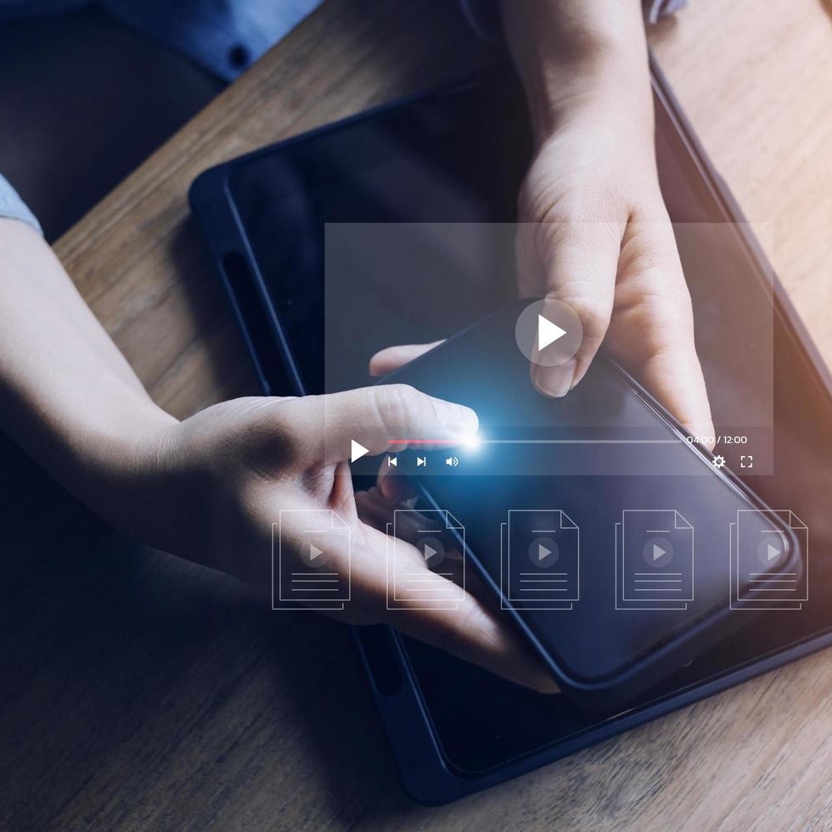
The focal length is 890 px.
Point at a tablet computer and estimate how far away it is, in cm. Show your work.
Position in the image: (456, 289)
Opposite edges: (290, 140), (815, 649)
Apparent size = √((815 − 290)² + (649 − 140)²) = 731 px
Physical size ≈ 28.3 cm
Depth = focal length × physical size ÷ apparent size = 890 × 28.3 ÷ 731 = 34.5 cm
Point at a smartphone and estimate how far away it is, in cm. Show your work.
Position in the image: (593, 514)
Opposite edges: (413, 361), (728, 634)
Apparent size = √((728 − 413)² + (634 − 361)²) = 417 px
Physical size ≈ 13.7 cm
Depth = focal length × physical size ÷ apparent size = 890 × 13.7 ÷ 417 = 29.2 cm
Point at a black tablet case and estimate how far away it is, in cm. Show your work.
Position in the image: (385, 638)
Opposite edges: (225, 165), (688, 704)
Apparent size = √((688 − 225)² + (704 − 165)²) = 711 px
Physical size ≈ 25.4 cm
Depth = focal length × physical size ÷ apparent size = 890 × 25.4 ÷ 711 = 31.8 cm
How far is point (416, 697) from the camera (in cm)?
31.5
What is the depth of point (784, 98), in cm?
37.7
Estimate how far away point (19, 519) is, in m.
0.33
